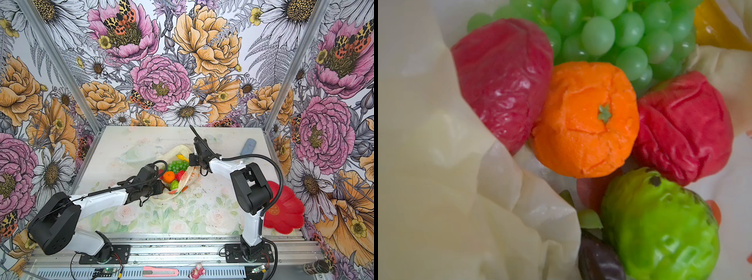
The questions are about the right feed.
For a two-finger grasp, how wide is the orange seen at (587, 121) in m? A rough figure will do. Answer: 0.05 m
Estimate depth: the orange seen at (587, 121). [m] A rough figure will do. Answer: 0.09 m
